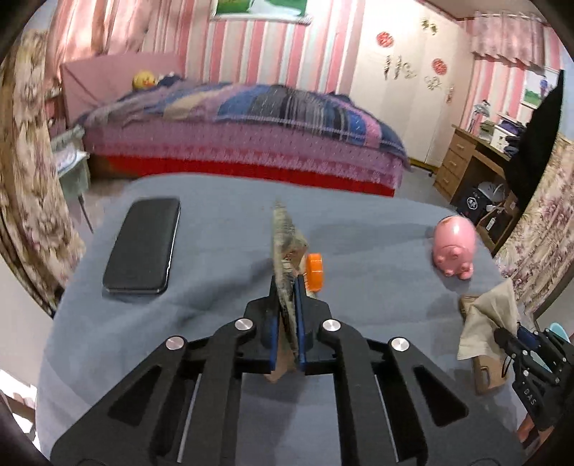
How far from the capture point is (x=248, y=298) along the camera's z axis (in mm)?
210

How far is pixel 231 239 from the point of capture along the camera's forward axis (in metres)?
0.263

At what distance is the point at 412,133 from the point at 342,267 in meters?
2.698

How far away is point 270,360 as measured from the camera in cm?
6.4

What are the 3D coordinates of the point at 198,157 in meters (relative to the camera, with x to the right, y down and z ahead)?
(-0.477, -0.381, 1.085)

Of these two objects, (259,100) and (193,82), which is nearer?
(259,100)

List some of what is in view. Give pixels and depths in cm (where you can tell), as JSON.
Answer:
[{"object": "orange cap", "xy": [315, 271]}, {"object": "black phone", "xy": [144, 247], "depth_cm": 21.7}, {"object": "flattened drink pouch", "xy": [283, 244]}]

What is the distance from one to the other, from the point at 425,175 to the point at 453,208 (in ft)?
2.329

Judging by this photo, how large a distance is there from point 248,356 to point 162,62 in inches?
120.36

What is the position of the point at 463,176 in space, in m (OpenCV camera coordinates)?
(1.662, -0.481, 1.558)

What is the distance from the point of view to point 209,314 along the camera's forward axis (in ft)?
0.616

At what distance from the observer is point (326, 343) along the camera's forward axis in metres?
0.071

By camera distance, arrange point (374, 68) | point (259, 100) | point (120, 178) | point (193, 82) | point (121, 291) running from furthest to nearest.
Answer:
1. point (193, 82)
2. point (374, 68)
3. point (120, 178)
4. point (259, 100)
5. point (121, 291)

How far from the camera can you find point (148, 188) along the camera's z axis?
0.313 meters

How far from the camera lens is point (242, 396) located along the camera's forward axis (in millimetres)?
136

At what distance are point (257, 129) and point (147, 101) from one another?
0.835 m

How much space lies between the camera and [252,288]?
0.719 ft

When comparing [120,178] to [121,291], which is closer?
[121,291]
